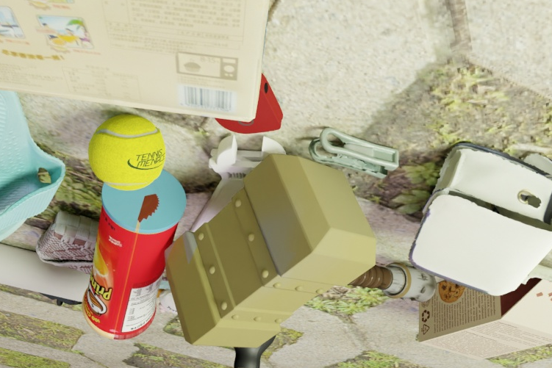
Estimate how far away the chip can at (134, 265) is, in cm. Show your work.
Opposite edges: (161, 170), (131, 338)
Real size across the line of sight ≈ 18.1 cm
Apparent size = √((161 − 131)² + (338 − 170)²) = 171 px
Focal length ≈ 670 px
Distance = focal length × real size / apparent size = 670 × 18.1 / 171 = 70.9 cm
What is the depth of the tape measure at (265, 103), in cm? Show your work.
Opposite edges: (218, 123), (266, 78)
Real size across the line of sight ≈ 5.2 cm
Apparent size = √((266 − 218)² + (123 − 78)²) = 66 px
Distance = focal length × real size / apparent size = 670 × 5.2 / 66 = 52.8 cm
